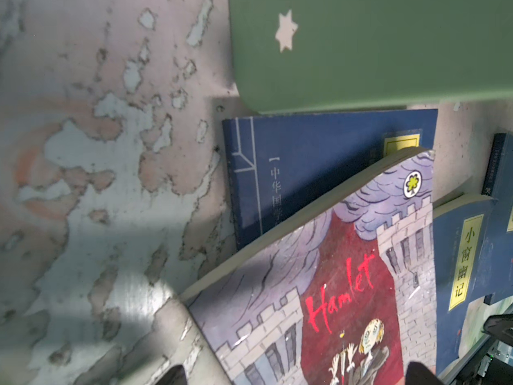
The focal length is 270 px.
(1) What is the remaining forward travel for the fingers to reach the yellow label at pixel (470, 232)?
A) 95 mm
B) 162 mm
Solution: B
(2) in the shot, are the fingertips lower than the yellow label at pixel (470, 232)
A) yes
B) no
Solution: A
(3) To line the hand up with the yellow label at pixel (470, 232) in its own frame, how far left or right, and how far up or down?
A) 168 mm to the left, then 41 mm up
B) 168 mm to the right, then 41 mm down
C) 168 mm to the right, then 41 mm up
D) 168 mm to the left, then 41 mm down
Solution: B
